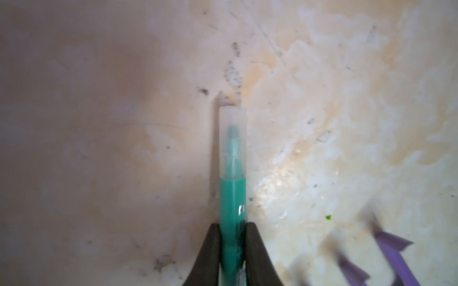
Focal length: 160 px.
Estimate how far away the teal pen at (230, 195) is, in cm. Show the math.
Actual span ~ 1.4 cm
Edges: (220, 195), (245, 195)
Span in the image = 245 - 220 = 25 px
Depth = focal length * actual span / span in the image = 160 * 1.4 / 25 = 9.0 cm
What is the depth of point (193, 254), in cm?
9.7
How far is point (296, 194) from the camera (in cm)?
10.2
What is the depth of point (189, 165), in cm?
9.4
